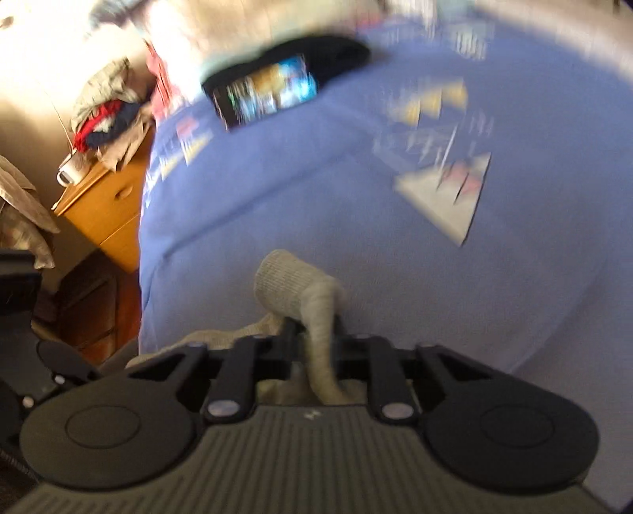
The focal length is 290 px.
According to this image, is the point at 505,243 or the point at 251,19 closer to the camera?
the point at 505,243

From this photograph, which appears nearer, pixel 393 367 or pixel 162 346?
pixel 393 367

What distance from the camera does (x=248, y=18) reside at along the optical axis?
1.626 feet

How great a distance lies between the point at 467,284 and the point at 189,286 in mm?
254

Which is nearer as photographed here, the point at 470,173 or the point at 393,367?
the point at 393,367

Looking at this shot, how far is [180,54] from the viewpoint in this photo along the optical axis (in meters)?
0.508

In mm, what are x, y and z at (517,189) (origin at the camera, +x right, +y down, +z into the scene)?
(195, -61, 225)

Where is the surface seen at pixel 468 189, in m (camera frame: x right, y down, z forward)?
(0.147, -0.060, 0.244)

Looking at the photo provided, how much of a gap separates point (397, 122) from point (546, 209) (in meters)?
0.215

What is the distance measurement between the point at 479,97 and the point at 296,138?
27.5cm

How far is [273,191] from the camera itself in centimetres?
32.7

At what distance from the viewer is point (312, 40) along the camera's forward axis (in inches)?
16.45

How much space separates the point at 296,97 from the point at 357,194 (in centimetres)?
26.6

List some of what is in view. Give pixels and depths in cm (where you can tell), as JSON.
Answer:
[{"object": "pants", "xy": [293, 289], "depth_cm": 14.3}, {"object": "wooden nightstand", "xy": [107, 198]}]

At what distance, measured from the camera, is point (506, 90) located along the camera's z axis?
12.66 inches

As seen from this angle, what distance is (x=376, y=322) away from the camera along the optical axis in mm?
200

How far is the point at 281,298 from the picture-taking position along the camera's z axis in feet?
0.478

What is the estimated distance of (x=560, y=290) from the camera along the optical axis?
16.0 centimetres
